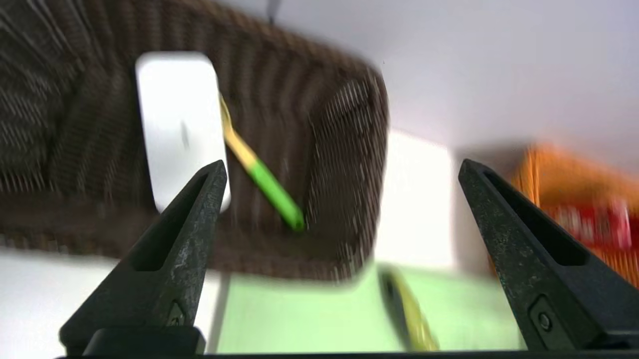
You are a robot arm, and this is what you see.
Q1. is pixel x=59, y=193 further away than 140 mm from cam
A1. Yes

Q2. Pixel x=593, y=290 is how far from pixel x=459, y=333?
A2. I get 362 mm.

Q3. What is the depth value of pixel x=459, y=333?
A3. 374 mm.

Q4. depth check: pixel x=626, y=145 beyond pixel x=384, y=61?
A4. Yes

